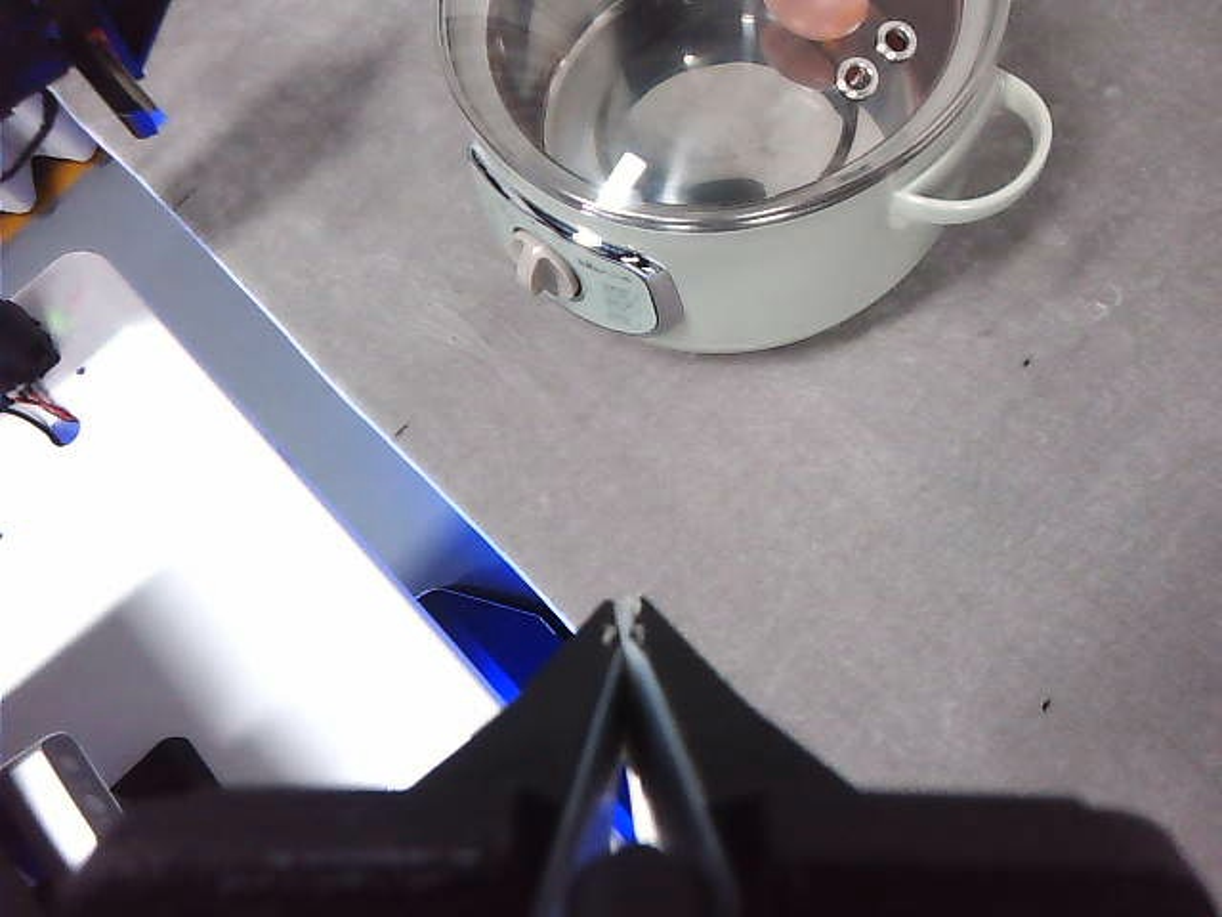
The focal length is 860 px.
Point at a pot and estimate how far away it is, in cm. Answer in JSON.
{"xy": [711, 180], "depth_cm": 44.8}
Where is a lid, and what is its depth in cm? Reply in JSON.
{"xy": [655, 113], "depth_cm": 47.2}
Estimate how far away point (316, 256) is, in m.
0.512
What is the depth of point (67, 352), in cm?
52.1
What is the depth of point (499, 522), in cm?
44.9
